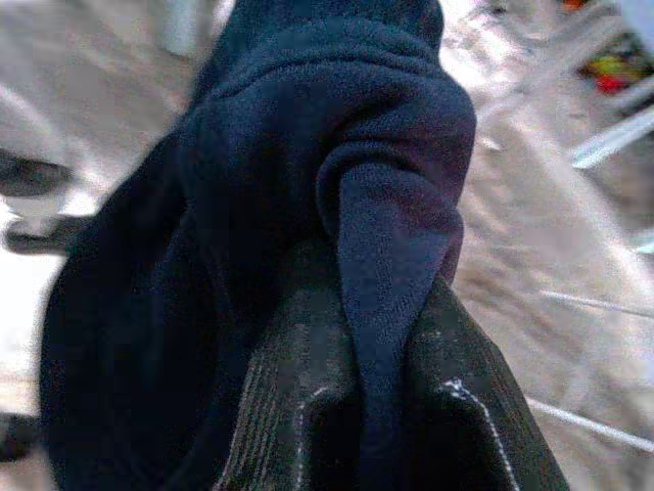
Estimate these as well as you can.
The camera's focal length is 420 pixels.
> What's the 3D distance the navy cloth located at (266, 205) to pixel (257, 165)? Use a full sentence.
The distance separating the navy cloth located at (266, 205) and pixel (257, 165) is roughly 0.3 inches.
> What's the distance to pixel (185, 322) from the camera position? Tell me briefly.
The photo places pixel (185, 322) at a depth of 4.1 inches.
> Which object lies further away from the lens, pixel (389, 299) or pixel (279, 20)? Use a full sentence.
Checking pixel (389, 299) against pixel (279, 20), the farther from the camera turns out to be pixel (279, 20).
> Could you check if pixel (358, 170) is closer to the camera than 2 inches? (yes/no)
No.
